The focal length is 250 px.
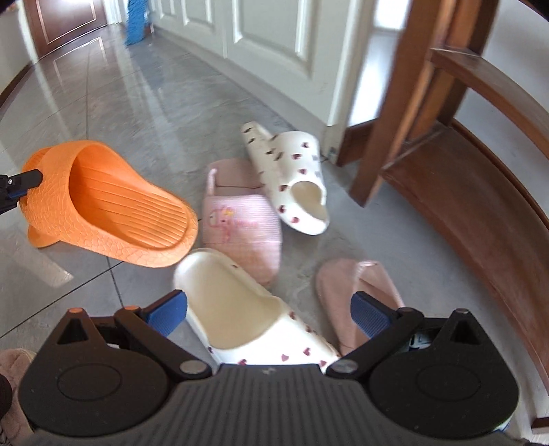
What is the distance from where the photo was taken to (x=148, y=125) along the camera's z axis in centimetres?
53.7

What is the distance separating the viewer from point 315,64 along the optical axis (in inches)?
13.44

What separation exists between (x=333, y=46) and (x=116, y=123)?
559mm

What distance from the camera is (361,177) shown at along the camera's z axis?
14.90 inches

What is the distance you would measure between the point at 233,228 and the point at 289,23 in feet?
1.148

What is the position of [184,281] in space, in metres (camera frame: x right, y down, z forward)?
(-0.100, 0.061, 0.285)

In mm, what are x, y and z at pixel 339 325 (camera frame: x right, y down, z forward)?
(80, 110, 274)

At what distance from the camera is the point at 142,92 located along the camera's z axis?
638mm

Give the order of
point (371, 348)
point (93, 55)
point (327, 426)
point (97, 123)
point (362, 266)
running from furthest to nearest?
point (93, 55), point (97, 123), point (362, 266), point (371, 348), point (327, 426)

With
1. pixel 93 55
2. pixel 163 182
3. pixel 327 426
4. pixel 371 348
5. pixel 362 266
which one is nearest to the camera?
pixel 327 426

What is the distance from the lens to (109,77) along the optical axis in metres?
0.748

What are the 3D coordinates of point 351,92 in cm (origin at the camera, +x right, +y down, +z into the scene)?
(12.5, -20.8, 33.8)

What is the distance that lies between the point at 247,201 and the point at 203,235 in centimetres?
7.8

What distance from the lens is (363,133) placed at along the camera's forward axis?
419mm

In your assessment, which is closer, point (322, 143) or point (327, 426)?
point (327, 426)

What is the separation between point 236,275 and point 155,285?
0.133m

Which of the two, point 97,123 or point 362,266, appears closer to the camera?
point 362,266

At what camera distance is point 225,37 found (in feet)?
1.663

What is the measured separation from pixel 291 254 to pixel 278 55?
1.193ft

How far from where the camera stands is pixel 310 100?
398 mm

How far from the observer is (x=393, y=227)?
15.55 inches

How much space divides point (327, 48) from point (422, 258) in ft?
1.174

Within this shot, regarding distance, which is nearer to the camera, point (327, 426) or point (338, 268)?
point (327, 426)
